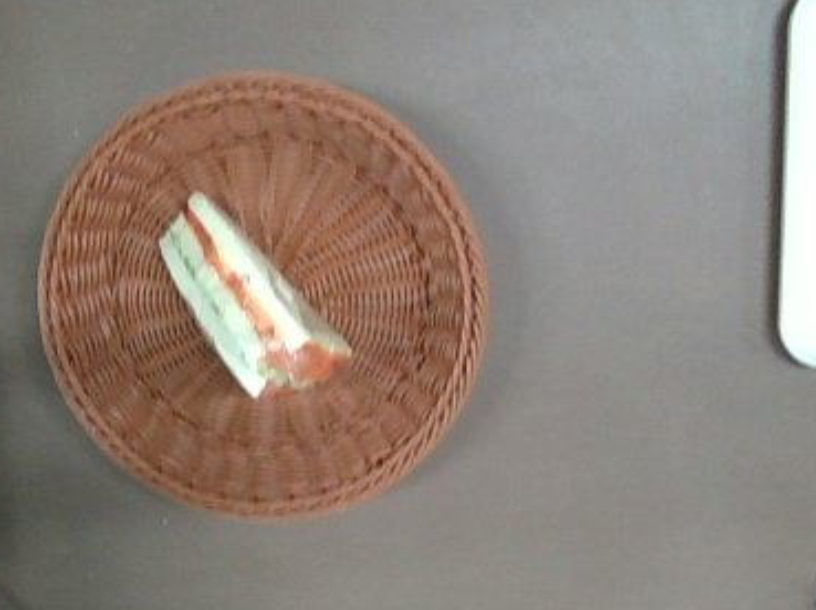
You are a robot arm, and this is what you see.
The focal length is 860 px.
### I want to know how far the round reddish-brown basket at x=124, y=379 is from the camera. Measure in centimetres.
60.1cm from the camera.

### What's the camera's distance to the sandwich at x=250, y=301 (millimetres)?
515mm.

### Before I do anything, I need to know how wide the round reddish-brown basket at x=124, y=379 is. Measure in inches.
About 11.5in.

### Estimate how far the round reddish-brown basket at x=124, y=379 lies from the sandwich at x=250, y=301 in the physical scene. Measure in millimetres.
Just about 141mm.

